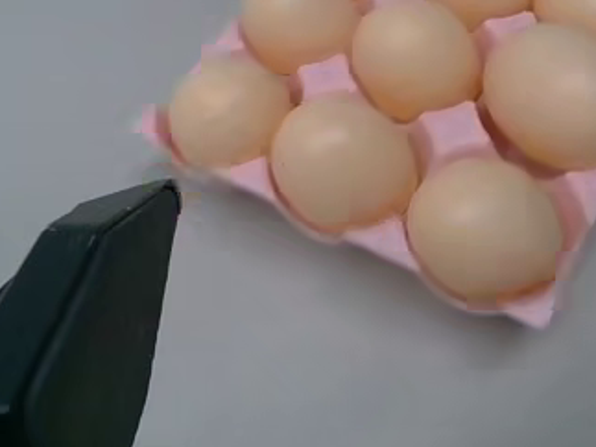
The z-distance from the camera to the egg near (x=482, y=222) is 18.3 centimetres.
The real width of the egg near (x=482, y=222) is roughly 3.9 centimetres.
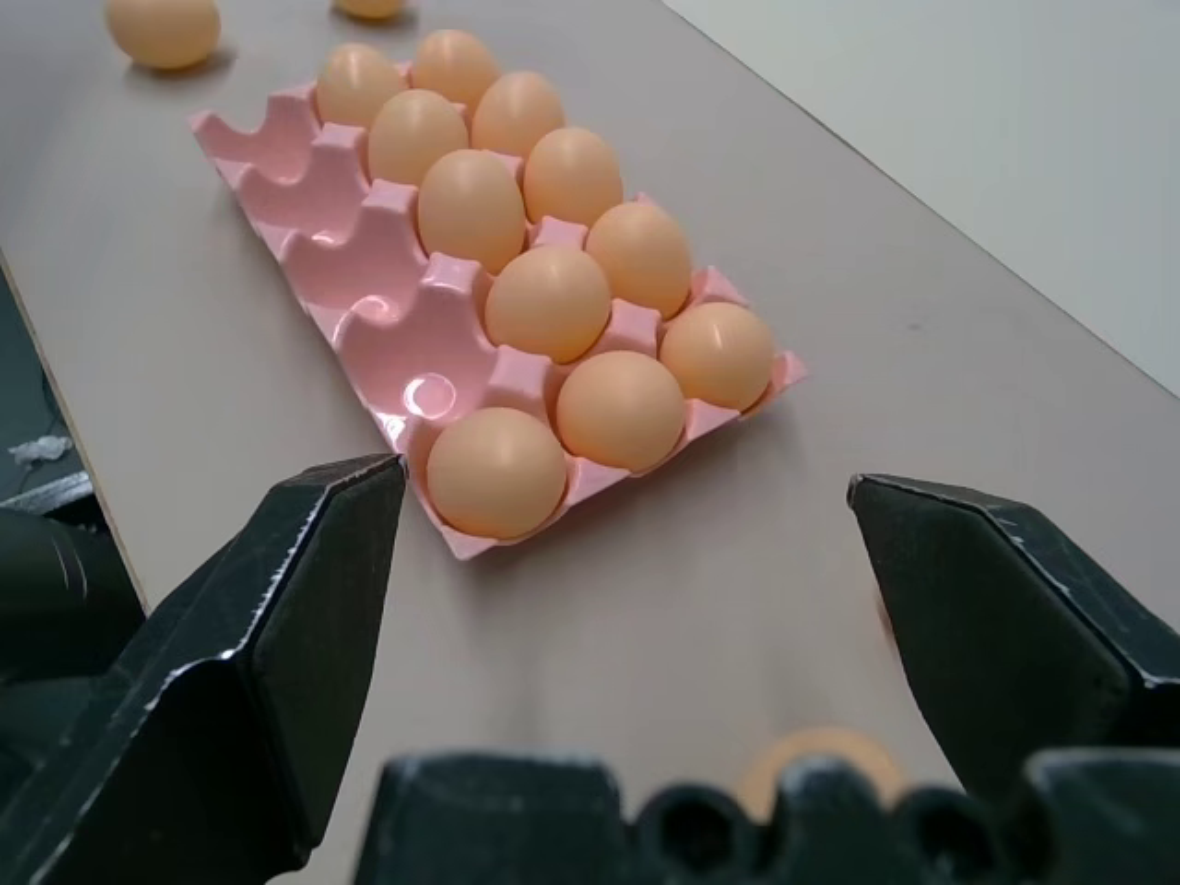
The z-distance from the camera to the egg near (x=498, y=461) is 19.7 centimetres.
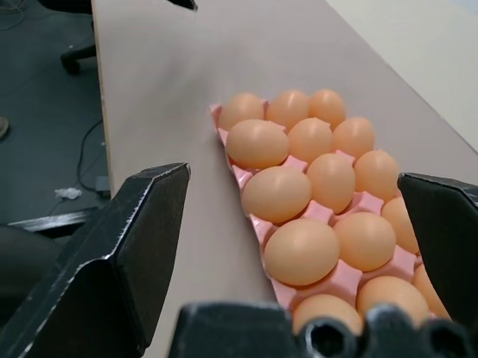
The z-distance from the camera to the egg near (x=302, y=250) is 20.0 centimetres.
